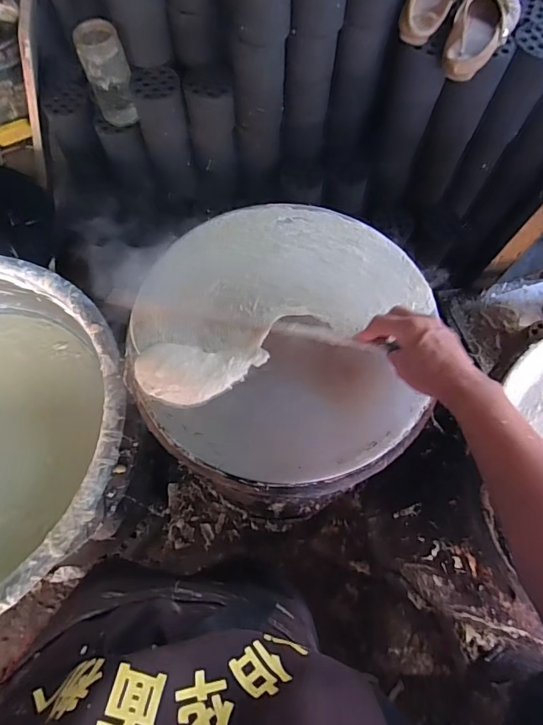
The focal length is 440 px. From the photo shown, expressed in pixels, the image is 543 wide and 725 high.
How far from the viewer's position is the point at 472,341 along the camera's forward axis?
1.075 metres

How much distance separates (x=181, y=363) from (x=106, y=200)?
74.2 cm

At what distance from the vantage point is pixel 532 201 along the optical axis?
1088mm

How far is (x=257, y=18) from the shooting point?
728 millimetres

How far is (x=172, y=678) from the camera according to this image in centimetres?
24.4

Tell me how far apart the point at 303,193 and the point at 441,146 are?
31.2 cm

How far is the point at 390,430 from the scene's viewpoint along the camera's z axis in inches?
19.41

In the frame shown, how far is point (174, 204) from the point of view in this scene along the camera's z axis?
1025mm

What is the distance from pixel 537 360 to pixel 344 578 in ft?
2.859

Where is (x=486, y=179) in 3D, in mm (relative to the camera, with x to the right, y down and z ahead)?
(519, -442, 1065)

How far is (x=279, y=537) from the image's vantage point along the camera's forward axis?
4.147 feet

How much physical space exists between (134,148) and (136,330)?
636mm

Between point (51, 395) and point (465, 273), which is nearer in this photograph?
point (51, 395)

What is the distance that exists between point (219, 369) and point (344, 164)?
75.8 centimetres

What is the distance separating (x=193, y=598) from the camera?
39.4 cm

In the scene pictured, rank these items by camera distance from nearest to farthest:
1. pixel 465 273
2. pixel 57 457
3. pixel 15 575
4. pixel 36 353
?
pixel 15 575 < pixel 57 457 < pixel 36 353 < pixel 465 273

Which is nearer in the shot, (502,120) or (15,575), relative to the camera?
(15,575)

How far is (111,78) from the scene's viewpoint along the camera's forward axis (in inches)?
33.28

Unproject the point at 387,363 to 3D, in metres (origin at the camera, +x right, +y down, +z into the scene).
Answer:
(0.128, 0.002, 0.489)

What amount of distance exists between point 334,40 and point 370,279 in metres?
0.538

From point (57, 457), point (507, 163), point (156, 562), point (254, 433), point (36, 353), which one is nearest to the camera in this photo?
point (254, 433)

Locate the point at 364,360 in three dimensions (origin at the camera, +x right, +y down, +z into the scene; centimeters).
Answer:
(10.3, -0.2, 49.1)
